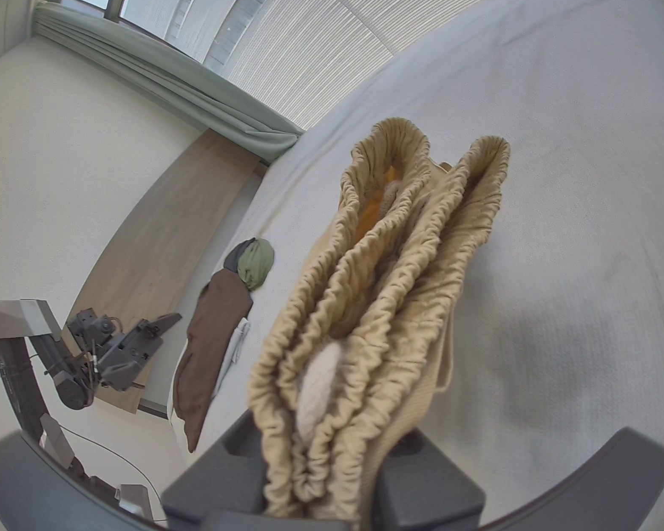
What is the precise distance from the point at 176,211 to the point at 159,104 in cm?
80.2

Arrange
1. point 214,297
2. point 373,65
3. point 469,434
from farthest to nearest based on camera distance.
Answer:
point 373,65
point 214,297
point 469,434

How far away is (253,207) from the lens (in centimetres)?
97.4

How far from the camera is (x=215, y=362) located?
0.39 metres

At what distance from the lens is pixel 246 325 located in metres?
0.40

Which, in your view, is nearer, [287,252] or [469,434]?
[469,434]

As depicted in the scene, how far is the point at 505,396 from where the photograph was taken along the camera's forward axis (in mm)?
97

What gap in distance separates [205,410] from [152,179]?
3.602 ft

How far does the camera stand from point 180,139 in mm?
1000

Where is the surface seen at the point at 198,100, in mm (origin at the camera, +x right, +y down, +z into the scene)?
(-718, -902, 892)

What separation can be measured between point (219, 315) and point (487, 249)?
0.49 m

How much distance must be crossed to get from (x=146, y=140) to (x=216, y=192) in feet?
1.72

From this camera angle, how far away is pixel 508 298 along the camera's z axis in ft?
0.40

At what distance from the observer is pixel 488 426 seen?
0.09m

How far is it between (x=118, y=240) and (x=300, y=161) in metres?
0.84

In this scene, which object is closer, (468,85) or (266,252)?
(468,85)

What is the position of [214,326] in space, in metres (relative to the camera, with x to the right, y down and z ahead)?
(-0.256, 0.136, 0.437)

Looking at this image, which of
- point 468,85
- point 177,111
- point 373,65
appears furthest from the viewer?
point 177,111

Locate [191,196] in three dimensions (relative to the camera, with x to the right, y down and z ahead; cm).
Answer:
(-71.0, -34.7, 95.7)

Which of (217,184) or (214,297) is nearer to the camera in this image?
(214,297)

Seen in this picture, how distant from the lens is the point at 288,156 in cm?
100.3

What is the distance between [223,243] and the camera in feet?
3.37

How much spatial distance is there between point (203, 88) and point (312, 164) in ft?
3.09
